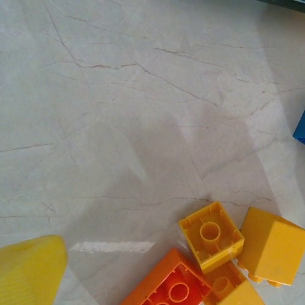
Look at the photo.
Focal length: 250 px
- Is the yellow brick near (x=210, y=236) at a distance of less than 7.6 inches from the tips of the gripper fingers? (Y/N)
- Y
